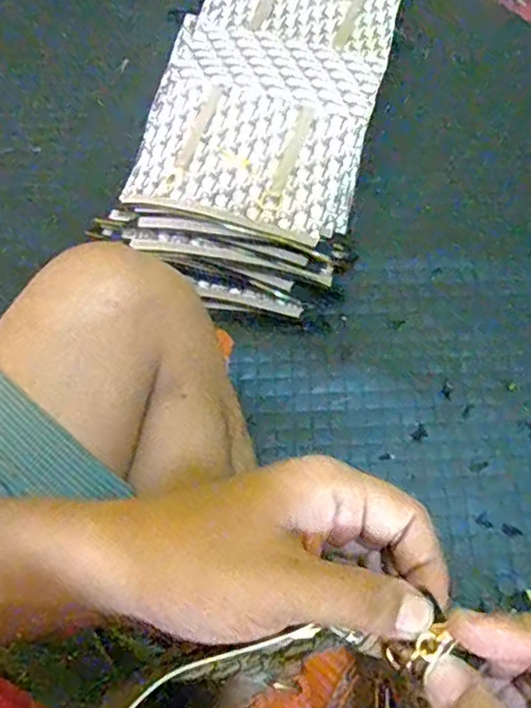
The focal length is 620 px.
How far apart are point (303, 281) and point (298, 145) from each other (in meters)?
0.152

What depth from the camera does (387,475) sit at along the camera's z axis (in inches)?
23.33

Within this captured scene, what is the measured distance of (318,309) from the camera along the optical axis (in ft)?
2.144

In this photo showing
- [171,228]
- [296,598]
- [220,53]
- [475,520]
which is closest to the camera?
[296,598]

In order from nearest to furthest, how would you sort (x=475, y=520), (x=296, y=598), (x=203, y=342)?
1. (x=296, y=598)
2. (x=203, y=342)
3. (x=475, y=520)

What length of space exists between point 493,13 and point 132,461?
848mm

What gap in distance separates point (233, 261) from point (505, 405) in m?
0.320

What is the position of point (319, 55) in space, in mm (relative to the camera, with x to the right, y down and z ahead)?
(63, -353, 709)

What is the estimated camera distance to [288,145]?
2.175 feet

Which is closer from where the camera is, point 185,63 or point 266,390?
point 266,390

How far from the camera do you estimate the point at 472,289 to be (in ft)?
2.257

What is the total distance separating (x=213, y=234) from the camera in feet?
2.082

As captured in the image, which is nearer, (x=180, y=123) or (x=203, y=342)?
(x=203, y=342)

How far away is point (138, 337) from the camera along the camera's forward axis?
1.362ft

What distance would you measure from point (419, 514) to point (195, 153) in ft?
1.698

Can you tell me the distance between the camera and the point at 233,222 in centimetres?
63.0

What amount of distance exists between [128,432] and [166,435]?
0.025m

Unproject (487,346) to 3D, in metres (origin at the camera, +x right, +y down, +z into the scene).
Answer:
(0.241, -0.009, 0.661)

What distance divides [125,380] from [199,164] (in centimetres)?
32.5

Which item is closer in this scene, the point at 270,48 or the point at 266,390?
the point at 266,390

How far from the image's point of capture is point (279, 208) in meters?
0.629

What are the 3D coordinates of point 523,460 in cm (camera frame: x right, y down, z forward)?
(25.6, 10.6, 61.2)

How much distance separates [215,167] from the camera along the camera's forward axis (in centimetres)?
64.9
